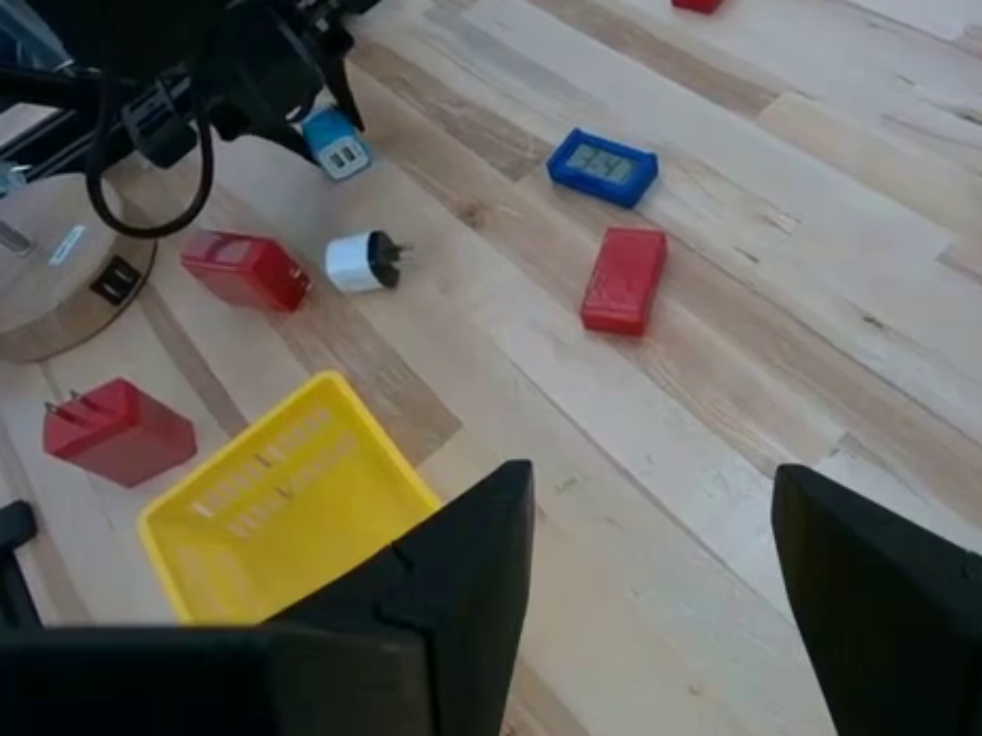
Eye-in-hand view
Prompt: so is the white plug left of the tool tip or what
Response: Yes

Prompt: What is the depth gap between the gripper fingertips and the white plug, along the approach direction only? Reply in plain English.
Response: Approximately 311 millimeters.

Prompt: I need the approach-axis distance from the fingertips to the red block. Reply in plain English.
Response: It's 302 millimeters.

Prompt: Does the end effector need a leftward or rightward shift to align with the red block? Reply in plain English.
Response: Easy: left.

